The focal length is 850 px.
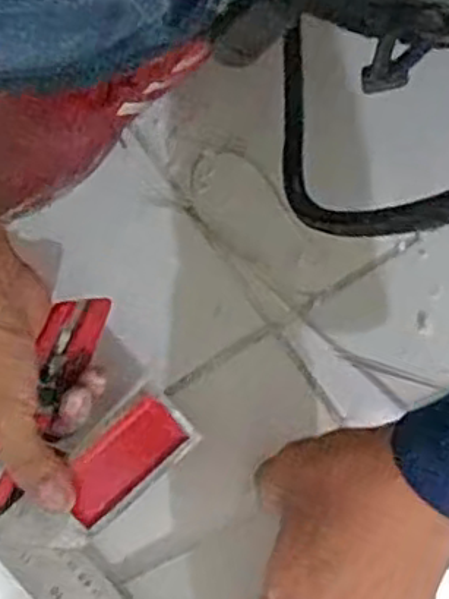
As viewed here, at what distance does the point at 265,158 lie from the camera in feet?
1.824

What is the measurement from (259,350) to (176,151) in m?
0.141

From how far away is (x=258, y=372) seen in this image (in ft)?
1.696

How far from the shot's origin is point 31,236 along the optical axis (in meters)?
0.522

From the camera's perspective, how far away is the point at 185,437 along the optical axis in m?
0.446

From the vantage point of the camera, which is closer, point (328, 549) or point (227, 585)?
point (328, 549)

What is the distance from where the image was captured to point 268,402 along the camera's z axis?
0.511 metres

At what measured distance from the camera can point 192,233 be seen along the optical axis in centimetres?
54.0

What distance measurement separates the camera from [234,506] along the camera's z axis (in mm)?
488

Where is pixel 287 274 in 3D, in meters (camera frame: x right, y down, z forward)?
(0.038, -0.015, 0.533)

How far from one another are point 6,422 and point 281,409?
176 millimetres

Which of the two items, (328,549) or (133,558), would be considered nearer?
(328,549)

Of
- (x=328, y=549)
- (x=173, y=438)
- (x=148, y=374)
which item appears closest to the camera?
(x=328, y=549)

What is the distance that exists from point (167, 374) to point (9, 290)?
0.137m

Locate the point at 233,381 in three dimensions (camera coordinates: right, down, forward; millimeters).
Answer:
(5, 50, 515)

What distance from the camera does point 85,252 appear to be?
1.733ft

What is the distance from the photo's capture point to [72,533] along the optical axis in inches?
16.91

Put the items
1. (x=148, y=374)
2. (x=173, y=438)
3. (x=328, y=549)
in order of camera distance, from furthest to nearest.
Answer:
(x=148, y=374) → (x=173, y=438) → (x=328, y=549)

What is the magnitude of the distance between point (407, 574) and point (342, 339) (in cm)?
17.2

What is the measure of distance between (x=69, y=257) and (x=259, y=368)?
13.7cm

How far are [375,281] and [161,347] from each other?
0.139m

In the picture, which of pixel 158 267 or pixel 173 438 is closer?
pixel 173 438

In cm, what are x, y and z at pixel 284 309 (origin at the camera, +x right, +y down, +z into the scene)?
(3.6, 0.7, 52.9)
